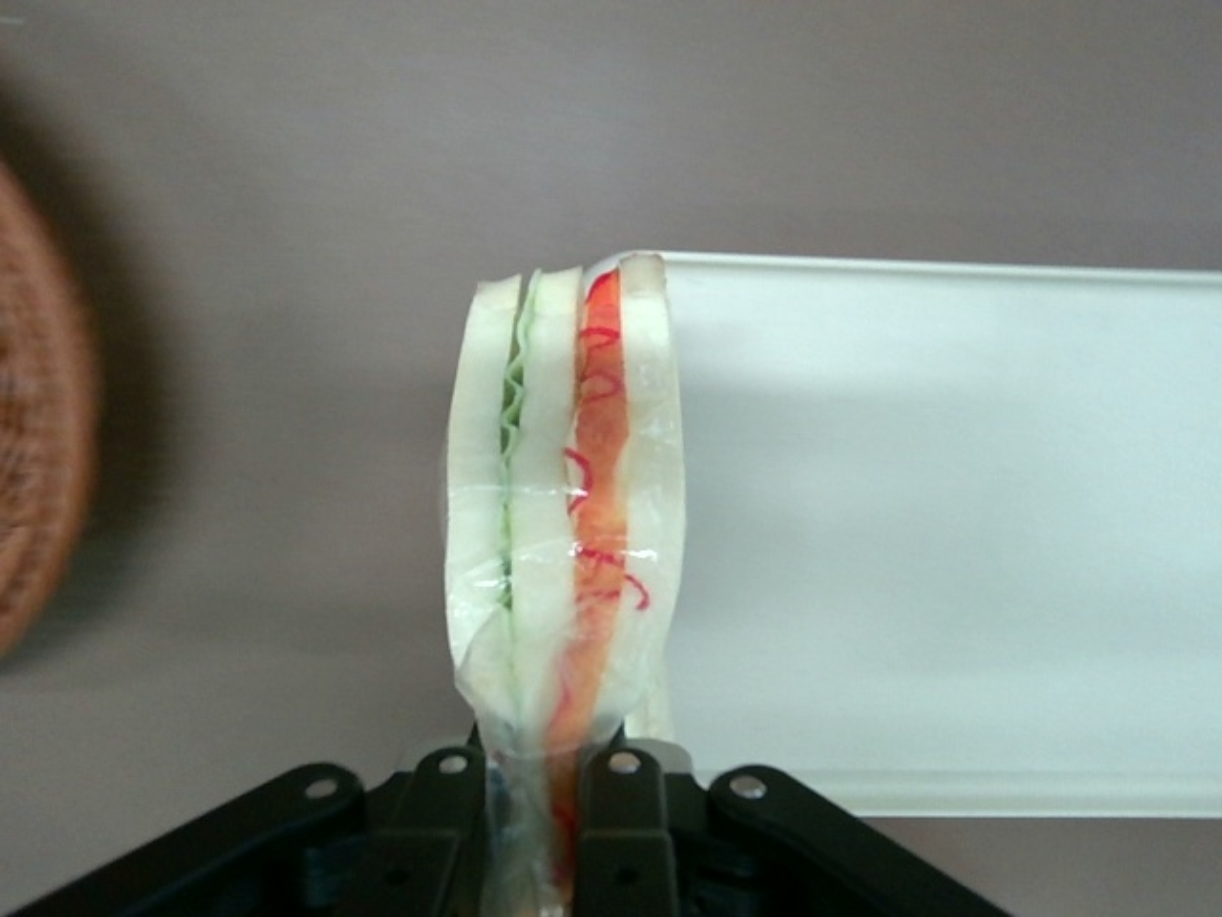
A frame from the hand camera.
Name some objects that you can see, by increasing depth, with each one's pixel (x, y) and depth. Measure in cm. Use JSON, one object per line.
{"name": "brown wicker basket", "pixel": [48, 379], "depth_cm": 24.7}
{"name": "white rectangular tray", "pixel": [955, 539], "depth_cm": 33.6}

